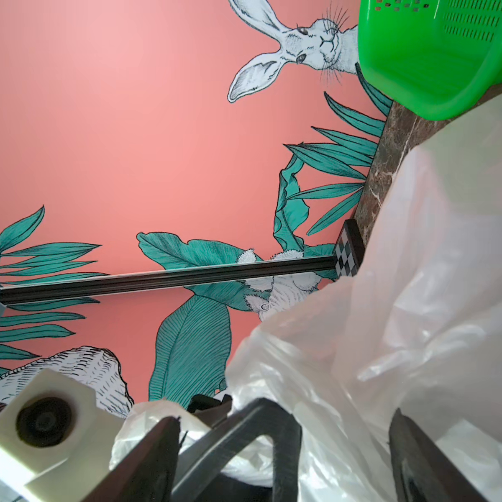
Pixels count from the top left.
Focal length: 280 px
Homework: given the wrist camera view, must the robot's hand move up or down to point directly at the green basket at (439, 49)? -> Up
How far ahead, along the approach direction, is the green basket at (439, 49) from the gripper fingers (cm)? -> About 37.0 centimetres
For alignment with the green basket at (439, 49), what lateral step should the arm take (cm)? -> Right: 19.2 centimetres
